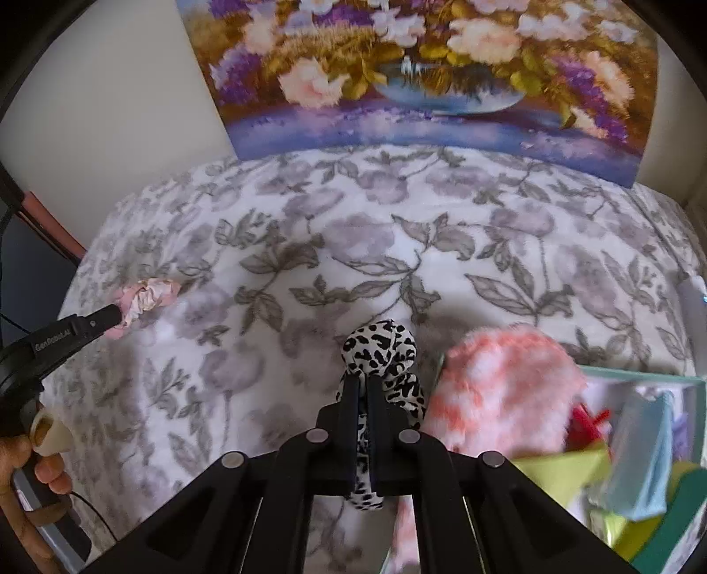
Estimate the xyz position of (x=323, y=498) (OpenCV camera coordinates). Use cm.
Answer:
(-2.4, 12.7, 15.2)

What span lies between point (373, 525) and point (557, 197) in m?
0.34

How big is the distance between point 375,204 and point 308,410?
193 mm

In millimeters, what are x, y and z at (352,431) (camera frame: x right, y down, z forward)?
(-2, 40, 84)

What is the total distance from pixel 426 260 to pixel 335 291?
7.7 cm

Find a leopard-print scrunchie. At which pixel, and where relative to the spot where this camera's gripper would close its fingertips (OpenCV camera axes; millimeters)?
(385, 353), offset (12, -16, -1)

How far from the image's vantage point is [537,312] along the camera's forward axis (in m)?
0.18

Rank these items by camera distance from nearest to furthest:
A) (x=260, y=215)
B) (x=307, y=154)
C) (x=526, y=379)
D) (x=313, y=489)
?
1. (x=313, y=489)
2. (x=526, y=379)
3. (x=260, y=215)
4. (x=307, y=154)

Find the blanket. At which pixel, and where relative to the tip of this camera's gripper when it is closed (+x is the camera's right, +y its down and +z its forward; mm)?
[309, 265], offset (-43, -76, 101)

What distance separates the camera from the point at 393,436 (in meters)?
0.08

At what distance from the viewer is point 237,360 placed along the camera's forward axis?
0.21 meters

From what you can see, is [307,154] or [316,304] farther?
[307,154]

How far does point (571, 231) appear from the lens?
7.68 inches

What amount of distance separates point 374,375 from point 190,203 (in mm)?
390

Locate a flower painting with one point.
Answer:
[420,71]

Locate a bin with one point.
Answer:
[641,375]

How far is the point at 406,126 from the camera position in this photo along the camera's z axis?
0.26 meters

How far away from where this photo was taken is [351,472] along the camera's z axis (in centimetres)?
6.9

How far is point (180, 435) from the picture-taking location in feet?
0.61

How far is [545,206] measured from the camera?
0.21 m

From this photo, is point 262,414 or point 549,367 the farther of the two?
point 262,414
